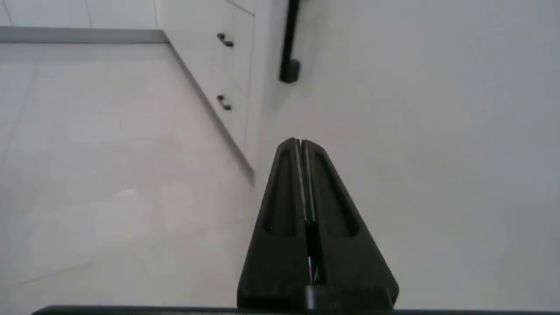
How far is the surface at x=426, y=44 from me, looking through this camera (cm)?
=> roughly 31.2 centimeters
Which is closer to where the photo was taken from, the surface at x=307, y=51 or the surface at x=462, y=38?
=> the surface at x=462, y=38
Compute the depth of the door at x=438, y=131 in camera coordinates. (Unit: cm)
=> roughly 31.6 centimeters
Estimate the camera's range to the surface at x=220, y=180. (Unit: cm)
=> roughly 104.0 centimeters
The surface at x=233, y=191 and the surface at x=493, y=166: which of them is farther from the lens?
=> the surface at x=233, y=191
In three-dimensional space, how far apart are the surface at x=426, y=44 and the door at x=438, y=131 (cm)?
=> roughly 9.7 centimeters
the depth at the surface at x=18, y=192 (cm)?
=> roughly 87.0 centimeters
